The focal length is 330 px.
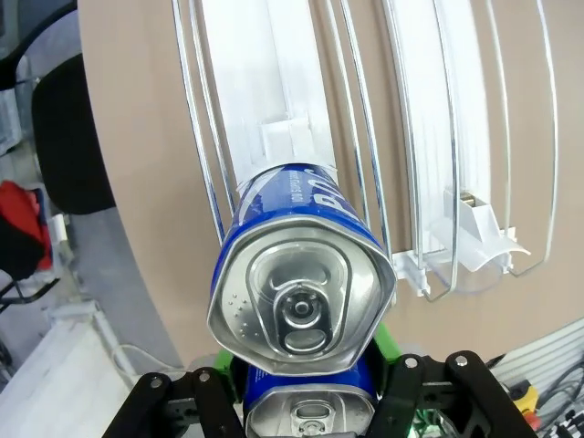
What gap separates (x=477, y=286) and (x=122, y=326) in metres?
1.48

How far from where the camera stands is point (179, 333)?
26.1 centimetres

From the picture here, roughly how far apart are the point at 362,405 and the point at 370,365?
0.02m

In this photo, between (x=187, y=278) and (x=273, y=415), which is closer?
(x=273, y=415)

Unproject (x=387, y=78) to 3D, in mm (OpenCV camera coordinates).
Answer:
(58, -103, 192)

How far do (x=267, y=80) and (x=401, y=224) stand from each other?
135mm

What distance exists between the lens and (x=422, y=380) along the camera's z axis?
0.307 ft

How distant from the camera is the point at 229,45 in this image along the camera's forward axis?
0.18 meters

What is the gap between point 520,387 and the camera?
523mm

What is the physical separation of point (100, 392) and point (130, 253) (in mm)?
684

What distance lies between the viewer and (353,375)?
103mm

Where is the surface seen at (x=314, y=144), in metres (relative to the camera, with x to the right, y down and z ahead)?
(0.010, -0.058, 0.203)

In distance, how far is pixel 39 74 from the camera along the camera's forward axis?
2.936 feet

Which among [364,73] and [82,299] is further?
[82,299]

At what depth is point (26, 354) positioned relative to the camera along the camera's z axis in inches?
54.93

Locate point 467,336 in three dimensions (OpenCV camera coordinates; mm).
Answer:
(165, 98, 284)

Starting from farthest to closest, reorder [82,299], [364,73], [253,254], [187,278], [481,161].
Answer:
[82,299]
[187,278]
[481,161]
[364,73]
[253,254]

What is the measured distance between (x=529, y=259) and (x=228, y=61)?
29.9 centimetres

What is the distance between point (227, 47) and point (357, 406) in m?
0.20

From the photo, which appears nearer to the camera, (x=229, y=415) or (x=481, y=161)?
(x=229, y=415)

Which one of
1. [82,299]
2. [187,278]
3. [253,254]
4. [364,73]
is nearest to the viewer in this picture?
[253,254]

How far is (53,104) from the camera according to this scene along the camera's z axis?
0.59 meters

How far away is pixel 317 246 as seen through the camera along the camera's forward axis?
0.08 m
